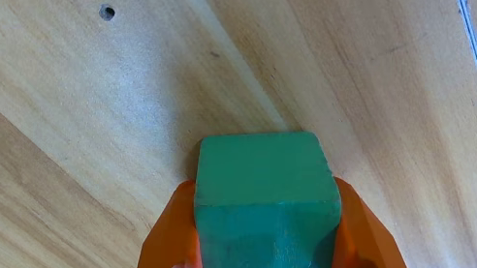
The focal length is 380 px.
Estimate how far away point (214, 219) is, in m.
0.108
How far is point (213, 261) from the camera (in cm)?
11.7
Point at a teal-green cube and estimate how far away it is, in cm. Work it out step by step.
Position in the image: (268, 194)
Endpoints: (195, 214), (340, 209)
Size in the image = √((340 - 195)² + (214 - 209)²) = 145 px
Physical size ≈ 4.1 cm
Distance = focal length × physical size / size in the image = 380 × 4.1 / 145 = 10.7 cm
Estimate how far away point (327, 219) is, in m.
0.109
